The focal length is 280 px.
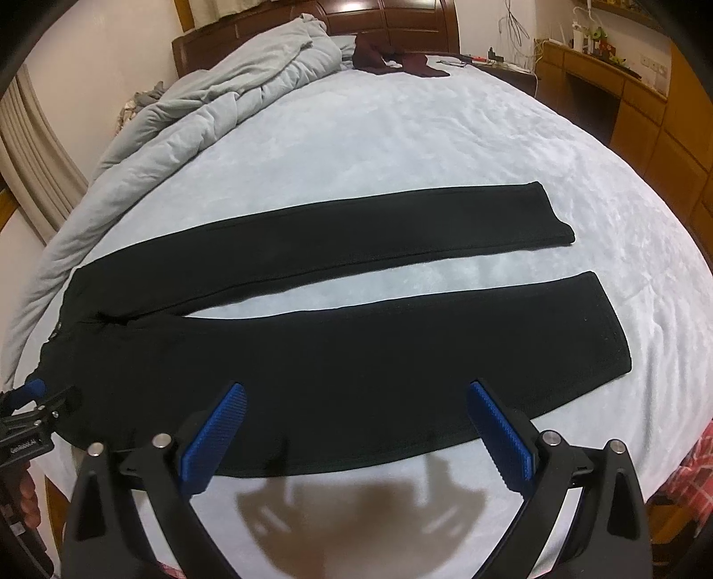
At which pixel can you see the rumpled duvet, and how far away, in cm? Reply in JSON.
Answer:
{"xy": [214, 112], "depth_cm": 62.9}

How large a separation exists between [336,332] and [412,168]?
0.978 ft

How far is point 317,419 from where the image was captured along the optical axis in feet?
0.622

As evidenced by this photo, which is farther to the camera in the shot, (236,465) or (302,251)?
(302,251)

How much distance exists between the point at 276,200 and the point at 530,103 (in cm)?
77.3

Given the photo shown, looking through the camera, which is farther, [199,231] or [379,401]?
[199,231]

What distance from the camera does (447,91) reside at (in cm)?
60.5

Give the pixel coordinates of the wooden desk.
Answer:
(593,74)

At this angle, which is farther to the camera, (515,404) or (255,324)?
(255,324)

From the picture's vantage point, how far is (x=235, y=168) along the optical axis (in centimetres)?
50.5

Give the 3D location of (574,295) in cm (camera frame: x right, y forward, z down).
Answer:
(21.7, 20.9, -0.6)

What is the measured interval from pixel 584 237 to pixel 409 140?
0.347 metres

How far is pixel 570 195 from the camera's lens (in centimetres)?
29.4

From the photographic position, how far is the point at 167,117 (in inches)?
25.31

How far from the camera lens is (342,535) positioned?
0.146 meters

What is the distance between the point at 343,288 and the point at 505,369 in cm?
17.0

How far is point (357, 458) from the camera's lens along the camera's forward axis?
0.567ft

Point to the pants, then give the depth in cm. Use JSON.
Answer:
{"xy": [334, 356], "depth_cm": 21.6}

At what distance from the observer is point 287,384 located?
0.208 m

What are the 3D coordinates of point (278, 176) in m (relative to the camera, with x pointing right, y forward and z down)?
(-0.141, 0.441, -0.225)
